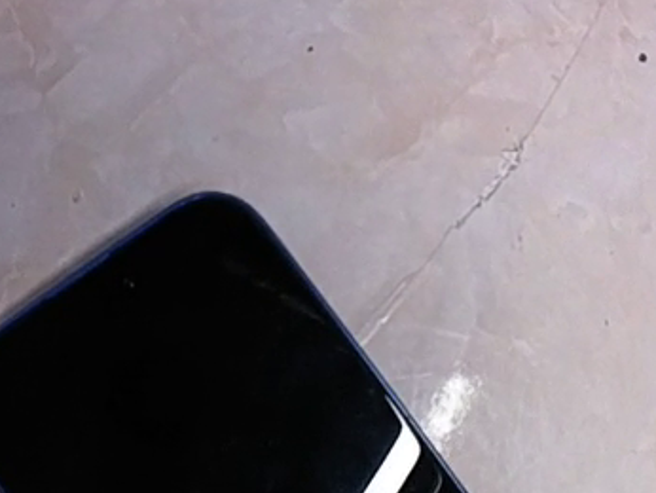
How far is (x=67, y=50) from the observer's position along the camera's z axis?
140mm

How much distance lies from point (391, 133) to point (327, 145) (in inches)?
0.64

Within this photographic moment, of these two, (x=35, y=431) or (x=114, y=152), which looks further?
(x=114, y=152)

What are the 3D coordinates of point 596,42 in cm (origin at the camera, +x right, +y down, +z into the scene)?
(8.0, -6.1, 18.3)

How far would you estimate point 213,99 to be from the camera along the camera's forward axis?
14.6cm

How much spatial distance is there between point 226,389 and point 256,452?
14mm

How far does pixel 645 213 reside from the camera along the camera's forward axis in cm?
17.1

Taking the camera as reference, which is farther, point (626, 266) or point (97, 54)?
point (626, 266)

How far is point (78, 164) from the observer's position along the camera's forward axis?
0.134 m

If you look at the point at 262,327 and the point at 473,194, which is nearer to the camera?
the point at 262,327

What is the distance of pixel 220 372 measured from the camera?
127 millimetres

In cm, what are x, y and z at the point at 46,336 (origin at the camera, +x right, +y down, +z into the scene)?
(-5.4, 1.7, 11.9)

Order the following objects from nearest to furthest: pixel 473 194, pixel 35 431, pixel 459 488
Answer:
pixel 35 431
pixel 459 488
pixel 473 194

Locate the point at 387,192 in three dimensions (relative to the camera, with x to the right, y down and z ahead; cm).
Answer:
(1.3, -1.2, 15.1)

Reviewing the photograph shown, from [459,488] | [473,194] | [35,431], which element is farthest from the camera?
[473,194]

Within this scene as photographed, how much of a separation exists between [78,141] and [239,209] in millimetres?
38

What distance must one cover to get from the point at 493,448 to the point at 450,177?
0.063 meters

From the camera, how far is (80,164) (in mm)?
134

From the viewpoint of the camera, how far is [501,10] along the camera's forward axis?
17.6 centimetres

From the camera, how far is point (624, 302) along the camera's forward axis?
0.528ft

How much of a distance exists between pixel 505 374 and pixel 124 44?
0.114 meters

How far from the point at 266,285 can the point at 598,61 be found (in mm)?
121

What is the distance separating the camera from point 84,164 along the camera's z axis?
0.134m
